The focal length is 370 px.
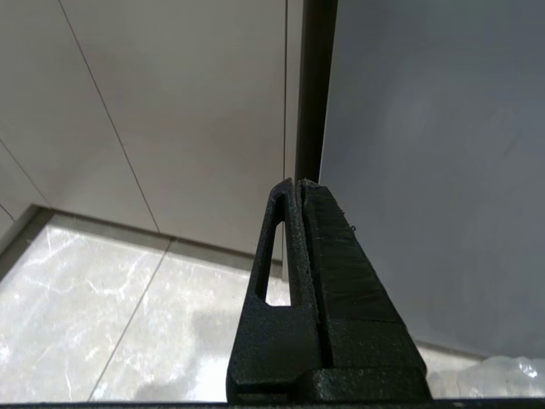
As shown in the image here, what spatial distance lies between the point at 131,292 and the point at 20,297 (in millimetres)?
288

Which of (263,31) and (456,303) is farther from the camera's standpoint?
(456,303)

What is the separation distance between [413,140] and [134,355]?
2.467 ft

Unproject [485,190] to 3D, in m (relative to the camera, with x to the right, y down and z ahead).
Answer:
(0.250, -0.016, 0.430)

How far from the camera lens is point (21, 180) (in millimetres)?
892

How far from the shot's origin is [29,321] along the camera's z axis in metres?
0.879

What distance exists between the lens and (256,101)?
21.32 inches

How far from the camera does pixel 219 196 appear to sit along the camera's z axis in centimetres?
74.5

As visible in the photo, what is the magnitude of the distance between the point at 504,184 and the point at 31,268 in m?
1.089

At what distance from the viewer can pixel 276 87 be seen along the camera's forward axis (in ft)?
1.691

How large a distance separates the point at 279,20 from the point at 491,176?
0.303m

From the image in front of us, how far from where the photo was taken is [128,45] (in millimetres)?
513

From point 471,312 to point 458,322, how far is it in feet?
0.165

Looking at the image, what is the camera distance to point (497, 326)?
25.76 inches

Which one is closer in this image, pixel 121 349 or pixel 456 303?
pixel 456 303

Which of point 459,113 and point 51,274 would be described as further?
point 51,274

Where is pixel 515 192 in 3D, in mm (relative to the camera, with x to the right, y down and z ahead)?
(278, -14, 417)

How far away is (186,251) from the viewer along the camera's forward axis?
0.990 m

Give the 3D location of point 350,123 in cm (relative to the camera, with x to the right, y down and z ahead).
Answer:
(8.9, -9.2, 41.8)

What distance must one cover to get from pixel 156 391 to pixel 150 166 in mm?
477

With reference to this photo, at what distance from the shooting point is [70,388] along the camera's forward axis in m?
0.783

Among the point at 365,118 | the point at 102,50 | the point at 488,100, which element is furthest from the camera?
the point at 102,50

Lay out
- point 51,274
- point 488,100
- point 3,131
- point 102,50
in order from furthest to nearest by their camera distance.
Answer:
1. point 51,274
2. point 3,131
3. point 102,50
4. point 488,100
